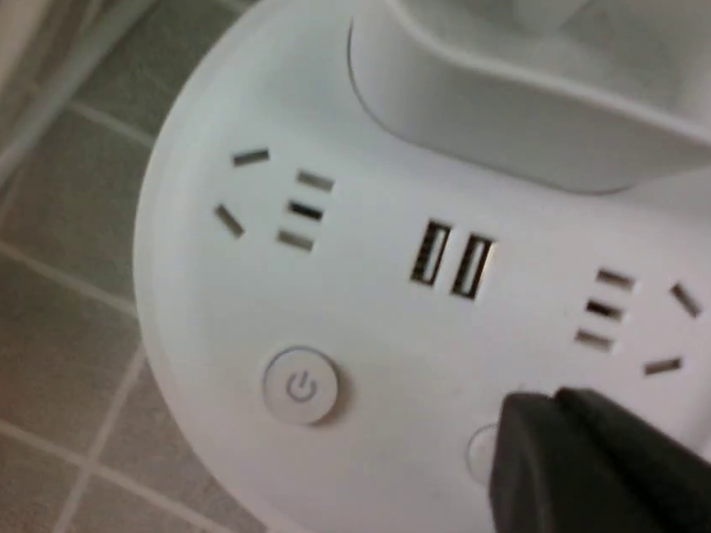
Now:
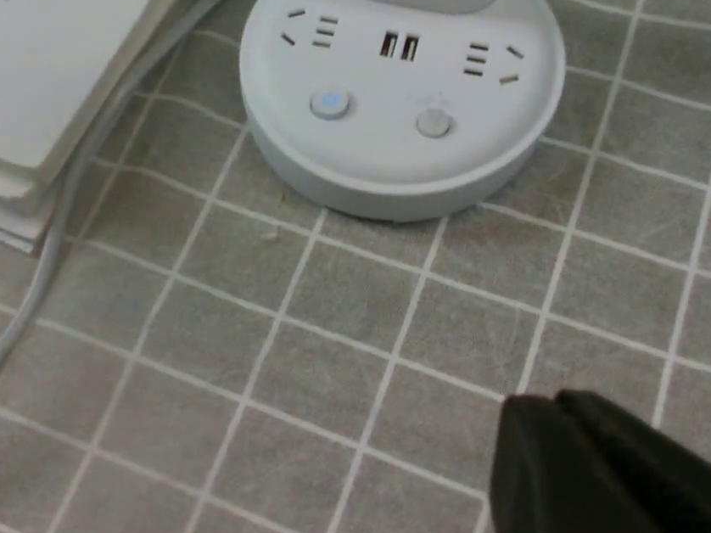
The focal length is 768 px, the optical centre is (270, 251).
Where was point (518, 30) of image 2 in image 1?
[701, 246]
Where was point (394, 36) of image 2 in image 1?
[443, 229]
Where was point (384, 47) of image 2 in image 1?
[422, 257]
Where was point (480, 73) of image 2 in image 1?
[608, 343]
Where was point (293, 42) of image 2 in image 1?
[240, 229]
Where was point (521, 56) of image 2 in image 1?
[696, 311]
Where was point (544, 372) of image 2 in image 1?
out of view
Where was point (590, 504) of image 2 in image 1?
on the gripper
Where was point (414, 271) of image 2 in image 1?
out of view
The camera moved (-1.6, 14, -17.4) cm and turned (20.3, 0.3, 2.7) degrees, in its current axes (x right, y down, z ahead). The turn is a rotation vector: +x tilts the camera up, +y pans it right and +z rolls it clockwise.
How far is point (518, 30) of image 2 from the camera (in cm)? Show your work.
Same point in image 1: (701, 246)
Lens distortion: small
Corrected for the turn = (701, 246) rotated by (-20.3, -0.3, -2.7) degrees = (727, 507)
Shift in y = 507 - 30 = 477 px
Pixels from centre = 507 - 251 = 256 px
Depth = (focal length * move down - pixels from centre * move ahead) / shift = (768 * 14 - 256 * (-17.4)) / 477 = (10752 - (-4454.4)) / 477 = 15206.4 / 477 = 31.9 cm
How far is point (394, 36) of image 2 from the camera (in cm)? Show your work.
Same point in image 1: (443, 229)
Lens distortion: small
Corrected for the turn = (443, 229) rotated by (-20.3, -0.3, -2.7) degrees = (453, 501)
Shift in y = 501 - 36 = 465 px
Pixels from centre = 501 - 251 = 250 px
Depth = (focal length * move down - pixels from centre * move ahead) / shift = (768 * 14 - 250 * (-17.4)) / 465 = (10752 - (-4350)) / 465 = 15102 / 465 = 32.5 cm
